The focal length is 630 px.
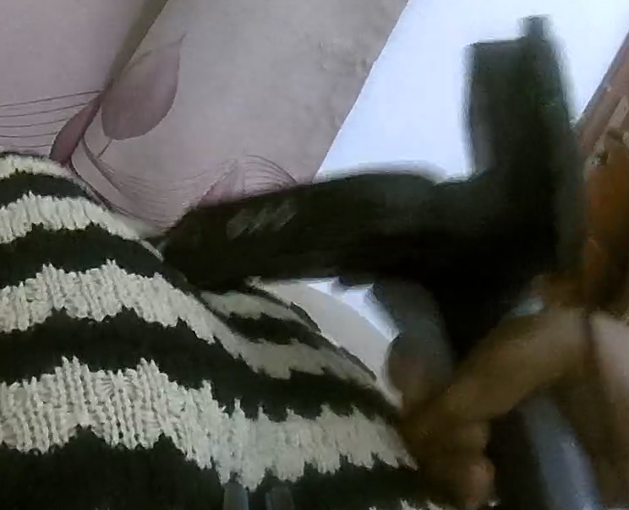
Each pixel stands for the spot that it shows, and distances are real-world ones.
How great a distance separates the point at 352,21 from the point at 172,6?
0.600ft

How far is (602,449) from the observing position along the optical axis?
0.209 meters

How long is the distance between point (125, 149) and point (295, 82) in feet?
0.532

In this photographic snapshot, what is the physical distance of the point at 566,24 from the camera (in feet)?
2.467

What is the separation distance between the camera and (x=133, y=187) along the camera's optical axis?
487 millimetres

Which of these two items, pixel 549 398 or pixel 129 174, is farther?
pixel 129 174

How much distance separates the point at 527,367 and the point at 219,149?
377 mm

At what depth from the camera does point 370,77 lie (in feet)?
1.998

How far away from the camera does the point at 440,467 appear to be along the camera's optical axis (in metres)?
0.200

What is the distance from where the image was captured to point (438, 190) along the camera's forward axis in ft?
0.623

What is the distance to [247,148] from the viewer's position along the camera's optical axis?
0.546 meters

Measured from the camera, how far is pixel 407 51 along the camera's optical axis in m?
0.618

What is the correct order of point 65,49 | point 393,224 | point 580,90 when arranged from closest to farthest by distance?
point 393,224 → point 65,49 → point 580,90

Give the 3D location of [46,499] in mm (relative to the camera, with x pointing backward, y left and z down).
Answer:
(-109, 53, 48)

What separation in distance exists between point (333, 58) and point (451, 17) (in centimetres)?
17.3

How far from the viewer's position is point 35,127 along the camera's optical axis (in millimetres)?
429

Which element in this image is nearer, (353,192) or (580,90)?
(353,192)

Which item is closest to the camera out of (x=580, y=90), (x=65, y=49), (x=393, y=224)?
(x=393, y=224)

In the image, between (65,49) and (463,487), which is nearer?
(463,487)

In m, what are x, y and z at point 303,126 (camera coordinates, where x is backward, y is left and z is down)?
(-0.574, 0.008, -0.120)

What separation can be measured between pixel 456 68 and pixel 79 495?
65.3 cm

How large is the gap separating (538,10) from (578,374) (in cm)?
63.6

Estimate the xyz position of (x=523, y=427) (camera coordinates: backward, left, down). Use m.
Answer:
(-0.205, -0.074, 0.058)
